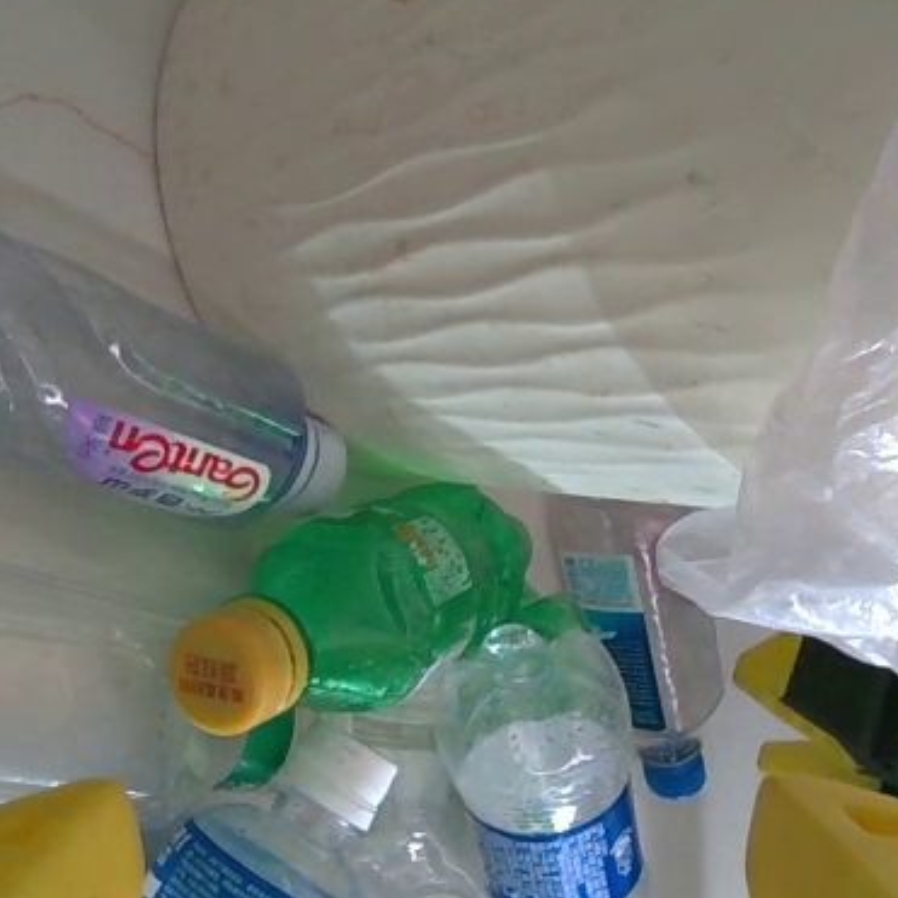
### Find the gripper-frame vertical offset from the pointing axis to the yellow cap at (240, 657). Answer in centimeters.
Down: 6.6 cm

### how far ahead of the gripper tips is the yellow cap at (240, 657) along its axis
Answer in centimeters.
About 11.7 cm

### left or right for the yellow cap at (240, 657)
Left

